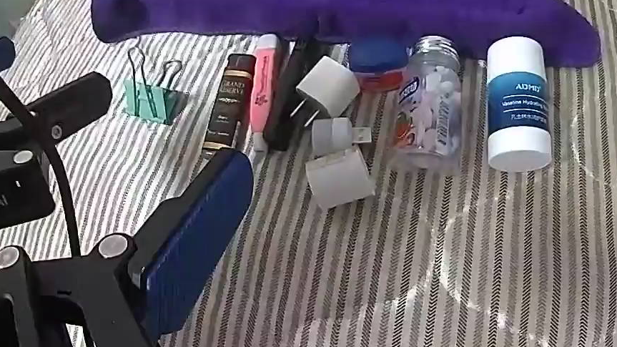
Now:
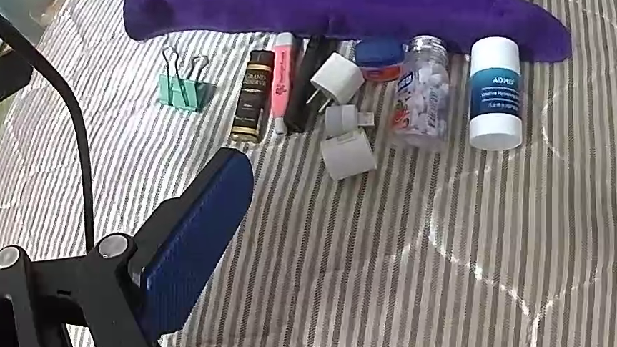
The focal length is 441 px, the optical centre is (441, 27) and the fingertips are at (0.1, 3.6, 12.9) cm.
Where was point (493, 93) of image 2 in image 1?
[517, 102]
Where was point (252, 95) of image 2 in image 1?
[228, 106]
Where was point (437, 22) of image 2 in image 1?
[446, 21]
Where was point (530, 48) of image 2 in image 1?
[556, 50]
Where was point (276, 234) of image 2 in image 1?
[253, 273]
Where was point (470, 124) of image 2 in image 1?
[489, 140]
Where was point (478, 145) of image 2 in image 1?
[498, 166]
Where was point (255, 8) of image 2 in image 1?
[237, 7]
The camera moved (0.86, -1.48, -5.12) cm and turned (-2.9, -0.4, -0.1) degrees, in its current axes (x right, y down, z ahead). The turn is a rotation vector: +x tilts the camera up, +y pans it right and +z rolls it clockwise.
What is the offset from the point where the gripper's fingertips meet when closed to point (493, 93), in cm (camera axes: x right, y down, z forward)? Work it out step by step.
In image 1: (517, 102)
Lens distortion: small
With the camera's turn undone = (517, 102) rotated by (2.9, 0.4, 0.1) degrees = (519, 79)
Shift in x = 519 - 493 = 26 px
Pixels from centre = 519 - 441 = 78 px
Depth = (focal length * move right - pixels from centre * move ahead) / shift = (441 * 0.86 - 78 * (-5.12)) / 26 = (379.26 - (-399.36)) / 26 = 778.62 / 26 = 29.9 cm
Right of the camera = (x - centre x) * depth / focal length = (493 - 441) * 29.9 / 441 = 3.5 cm
Down from the camera = (y - centre y) * depth / focal length = (93 - 27) * 29.9 / 441 = 4.5 cm
From the fingertips = (right, down, depth) - fingertips = (3.5, 4.5, 29.9) - (0.1, 3.6, 12.9) = (3.4, 0.9, 17.0) cm
Is that point where the fingertips would close? no
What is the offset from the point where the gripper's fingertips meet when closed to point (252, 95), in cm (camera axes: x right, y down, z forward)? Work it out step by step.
In image 1: (228, 106)
Lens distortion: too large to triangulate
Depth by eye: about 31.7 cm
Right of the camera: about -14.7 cm
Down from the camera: about 5.3 cm
From the fingertips = (right, down, depth) - fingertips = (-14.7, 5.3, 31.7) - (0.1, 3.6, 12.9) = (-14.8, 1.7, 18.8) cm
Is that point where the fingertips would close? no
